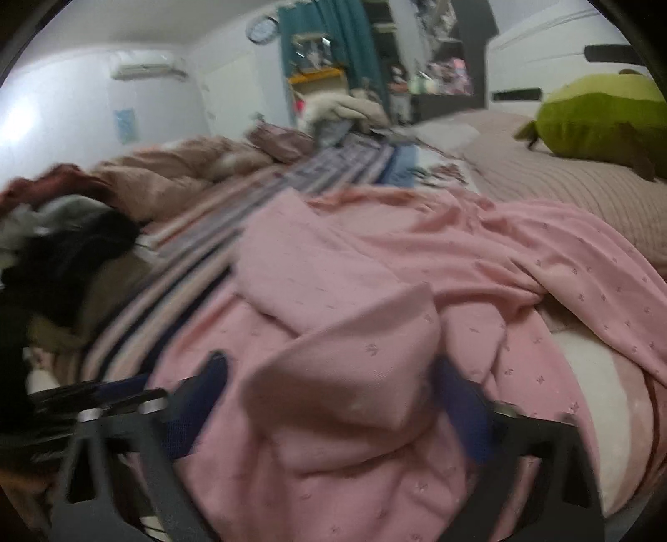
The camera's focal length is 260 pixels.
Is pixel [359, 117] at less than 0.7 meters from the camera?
nope
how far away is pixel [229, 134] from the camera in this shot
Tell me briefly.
Roughly 3.010 meters.
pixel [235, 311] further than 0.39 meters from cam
nope
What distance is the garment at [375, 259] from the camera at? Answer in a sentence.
The garment at [375, 259] sits about 0.218 meters away.
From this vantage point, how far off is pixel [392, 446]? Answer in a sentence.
The camera is 0.096 meters from pixel [392, 446].
